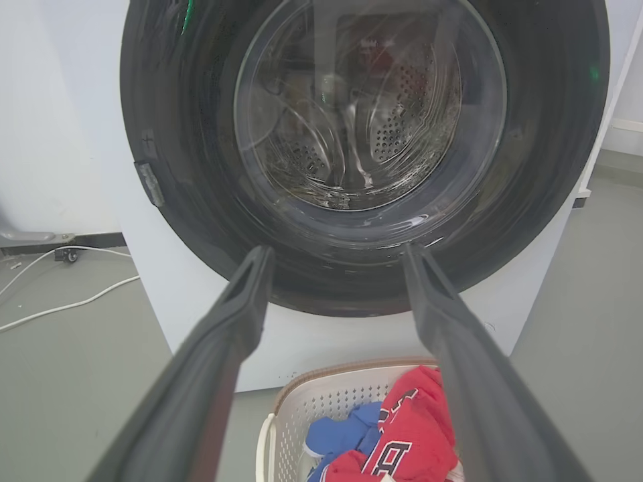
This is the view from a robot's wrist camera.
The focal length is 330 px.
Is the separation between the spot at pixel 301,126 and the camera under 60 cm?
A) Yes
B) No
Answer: A) Yes
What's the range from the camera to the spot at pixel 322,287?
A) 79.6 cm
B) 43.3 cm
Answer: B) 43.3 cm
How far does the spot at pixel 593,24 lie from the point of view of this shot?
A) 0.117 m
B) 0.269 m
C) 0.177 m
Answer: B) 0.269 m
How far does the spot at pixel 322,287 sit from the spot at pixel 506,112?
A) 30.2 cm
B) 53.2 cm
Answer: A) 30.2 cm
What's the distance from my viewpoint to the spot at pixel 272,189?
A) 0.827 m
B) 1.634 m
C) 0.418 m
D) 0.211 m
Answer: C) 0.418 m
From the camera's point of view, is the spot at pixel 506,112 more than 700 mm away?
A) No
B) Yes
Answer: A) No
